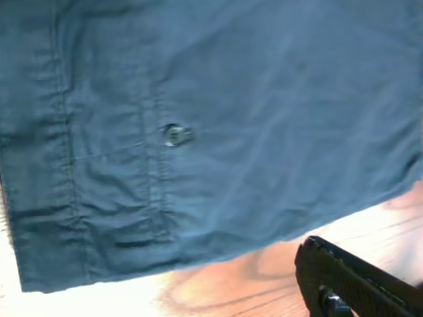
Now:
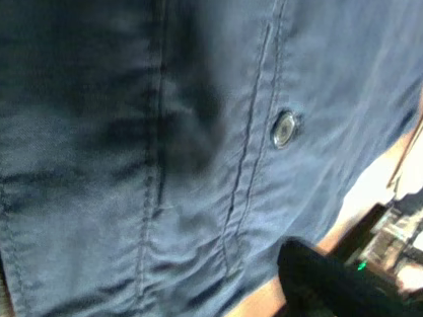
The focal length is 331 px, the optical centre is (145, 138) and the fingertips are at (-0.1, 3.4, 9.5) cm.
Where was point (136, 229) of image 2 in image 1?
[62, 169]
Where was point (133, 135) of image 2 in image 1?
[54, 121]
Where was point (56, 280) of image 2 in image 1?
[26, 192]
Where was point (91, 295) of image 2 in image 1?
[45, 208]
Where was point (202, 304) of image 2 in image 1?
[129, 249]
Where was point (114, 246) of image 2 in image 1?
[51, 177]
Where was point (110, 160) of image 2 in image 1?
[44, 130]
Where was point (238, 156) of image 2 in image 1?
[139, 149]
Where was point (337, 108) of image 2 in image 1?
[227, 128]
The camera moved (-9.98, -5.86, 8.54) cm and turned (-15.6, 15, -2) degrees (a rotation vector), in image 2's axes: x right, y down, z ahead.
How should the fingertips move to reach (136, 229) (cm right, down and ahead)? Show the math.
Same point in image 1: (62, 169)
Lens distortion: small
With the camera's turn undone = (62, 169) rotated by (15.6, -15, 2) degrees = (-41, 71)
Disparity in x = -41 − 136 = -177 px
Pixels from centre = -41 − 145 = -186 px
Depth = (focal length × move right − pixels from centre × move ahead) / disparity = (331 × (-9.98) − (-186) × 8.54) / (-177) = (-3303.38 − (-1588.44)) / (-177) = -1714.94 / (-177) = 9.7 cm
Right of the camera = (x − centre x) × depth / focal length = (136 − 145) × 9.7 / 331 = -0.3 cm
Down from the camera = (y − centre y) × depth / focal length = (229 − 138) × 9.7 / 331 = 2.7 cm
Offset = (right, down, depth) − fingertips = (-0.3, 2.7, 9.7) − (-0.1, 3.4, 9.5) = (-0.2, -0.7, 0.2) cm
Between the fingers? yes
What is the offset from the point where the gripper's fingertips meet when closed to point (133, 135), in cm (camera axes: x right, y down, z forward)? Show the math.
Same point in image 1: (54, 121)
Lens distortion: small
With the camera's turn undone = (54, 121) rotated by (15.6, -15, 2) degrees = (-56, 13)
Disparity in x = -56 − 133 = -189 px
Pixels from centre = -56 − 145 = -201 px
Depth = (focal length × move right − pixels from centre × move ahead) / disparity = (331 × (-9.98) − (-201) × 8.54) / (-189) = (-3303.38 − (-1716.54)) / (-189) = -1586.84 / (-189) = 8.4 cm
Right of the camera = (x − centre x) × depth / focal length = (133 − 145) × 8.4 / 331 = -0.3 cm
Down from the camera = (y − centre y) × depth / focal length = (135 − 138) × 8.4 / 331 = -0.1 cm
Offset = (right, down, depth) − fingertips = (-0.3, -0.1, 8.4) − (-0.1, 3.4, 9.5) = (-0.2, -3.5, -1.1) cm
Between the fingers? no
